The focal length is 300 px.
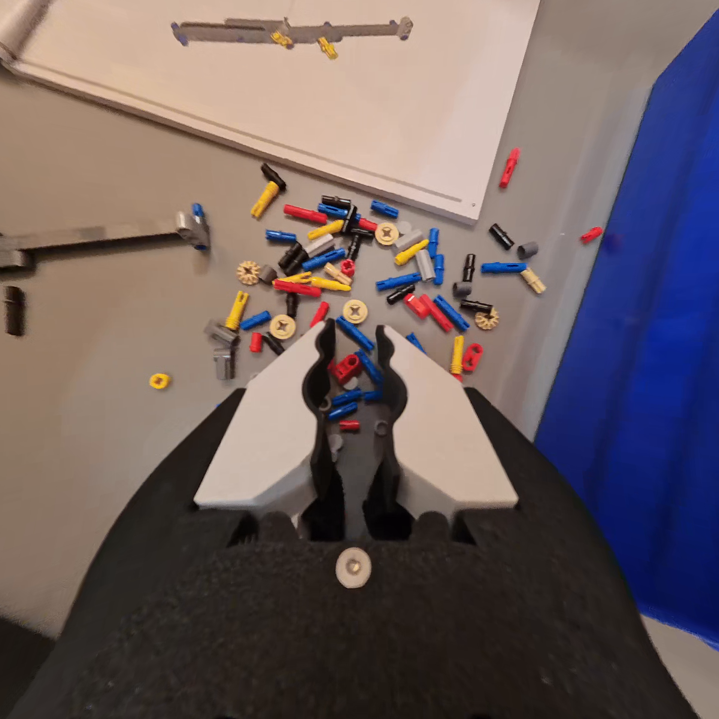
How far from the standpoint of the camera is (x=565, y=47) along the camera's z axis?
0.188 m

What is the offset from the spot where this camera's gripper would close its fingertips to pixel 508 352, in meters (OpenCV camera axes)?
(0.082, 0.011, 0.012)

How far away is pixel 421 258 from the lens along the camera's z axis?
0.161 metres

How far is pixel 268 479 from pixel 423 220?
6.24 inches

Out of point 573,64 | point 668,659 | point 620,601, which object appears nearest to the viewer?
point 620,601

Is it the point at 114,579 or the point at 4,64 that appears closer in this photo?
the point at 114,579

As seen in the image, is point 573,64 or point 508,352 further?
point 573,64

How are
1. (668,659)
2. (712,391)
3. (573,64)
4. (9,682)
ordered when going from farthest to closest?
(573,64) → (668,659) → (9,682) → (712,391)

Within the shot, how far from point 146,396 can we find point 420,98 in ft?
0.733

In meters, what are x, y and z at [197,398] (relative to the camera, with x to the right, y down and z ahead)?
(-0.082, 0.020, 0.153)

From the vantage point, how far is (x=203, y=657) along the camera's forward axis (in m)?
0.041

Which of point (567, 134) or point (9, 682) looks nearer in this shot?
point (9, 682)

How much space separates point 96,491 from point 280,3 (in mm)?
286

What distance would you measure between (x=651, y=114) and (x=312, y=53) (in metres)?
0.201

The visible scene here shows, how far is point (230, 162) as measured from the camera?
169mm

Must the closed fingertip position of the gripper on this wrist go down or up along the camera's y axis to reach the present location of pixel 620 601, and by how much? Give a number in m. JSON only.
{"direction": "down", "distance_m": 0.054}

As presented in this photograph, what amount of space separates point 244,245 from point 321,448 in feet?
0.435

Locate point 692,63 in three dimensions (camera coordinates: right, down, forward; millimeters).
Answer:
(172, -152, 155)

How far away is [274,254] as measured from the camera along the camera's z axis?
16.4cm

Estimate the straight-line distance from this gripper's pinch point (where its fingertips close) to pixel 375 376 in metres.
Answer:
0.025

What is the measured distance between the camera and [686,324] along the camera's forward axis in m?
0.099

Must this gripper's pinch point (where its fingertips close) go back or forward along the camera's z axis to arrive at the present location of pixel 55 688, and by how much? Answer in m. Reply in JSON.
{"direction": "back", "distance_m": 0.111}

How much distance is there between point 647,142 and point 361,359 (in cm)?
20.0

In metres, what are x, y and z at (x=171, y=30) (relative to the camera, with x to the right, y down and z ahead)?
(-0.106, -0.186, 0.171)

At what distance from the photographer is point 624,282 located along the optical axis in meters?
0.139

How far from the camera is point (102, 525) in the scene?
143mm

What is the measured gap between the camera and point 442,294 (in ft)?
0.544
